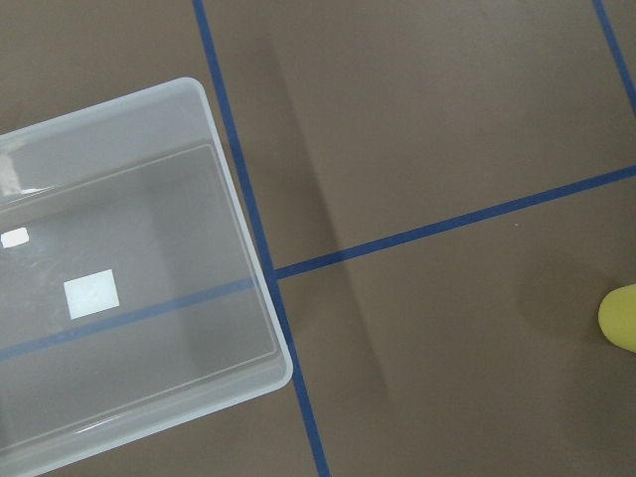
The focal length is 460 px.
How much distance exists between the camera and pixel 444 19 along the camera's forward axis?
1.509 ft

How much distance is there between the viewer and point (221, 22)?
0.459 m

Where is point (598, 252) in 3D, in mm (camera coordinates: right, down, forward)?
(263, 11, 433)

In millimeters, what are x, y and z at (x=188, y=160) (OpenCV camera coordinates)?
(-124, -77, 441)

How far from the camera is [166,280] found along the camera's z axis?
42.7cm

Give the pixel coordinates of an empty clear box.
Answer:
(189, 234)

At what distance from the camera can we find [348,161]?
0.442 m

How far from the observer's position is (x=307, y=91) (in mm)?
450

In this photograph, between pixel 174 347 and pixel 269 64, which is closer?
pixel 174 347

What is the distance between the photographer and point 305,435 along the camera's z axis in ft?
1.349

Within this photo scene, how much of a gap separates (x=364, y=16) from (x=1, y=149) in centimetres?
34.8

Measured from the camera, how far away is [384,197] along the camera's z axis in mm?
438

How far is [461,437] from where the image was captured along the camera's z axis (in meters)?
0.412

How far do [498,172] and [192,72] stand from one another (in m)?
0.312

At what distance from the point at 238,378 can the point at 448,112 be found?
0.313 meters

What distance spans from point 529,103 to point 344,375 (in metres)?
0.315

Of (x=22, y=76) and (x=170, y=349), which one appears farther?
(x=22, y=76)
